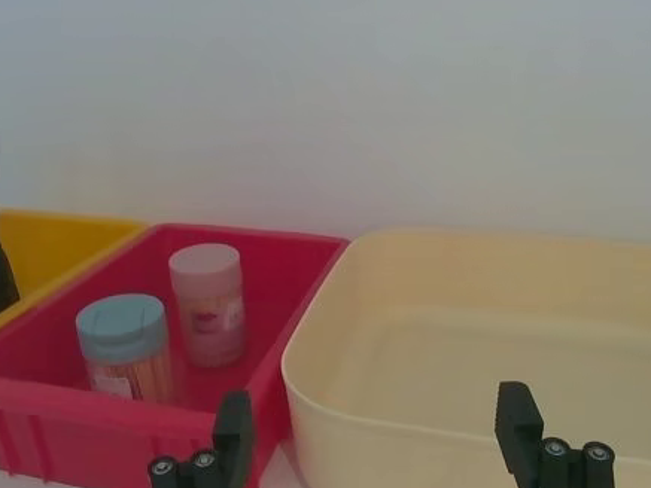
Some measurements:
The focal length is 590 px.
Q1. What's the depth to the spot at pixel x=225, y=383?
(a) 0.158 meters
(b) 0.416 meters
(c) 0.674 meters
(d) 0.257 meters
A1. b

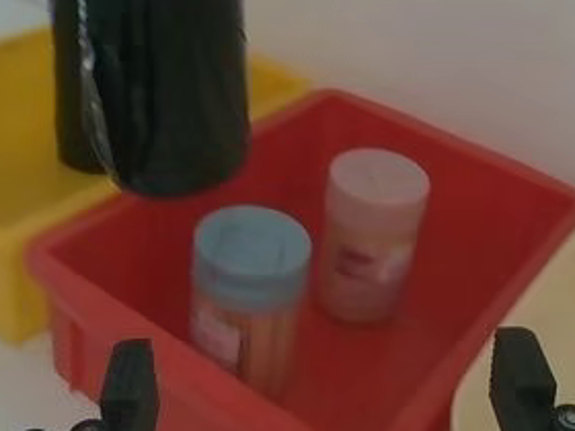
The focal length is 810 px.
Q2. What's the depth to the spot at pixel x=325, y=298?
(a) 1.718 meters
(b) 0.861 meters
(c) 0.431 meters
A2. c

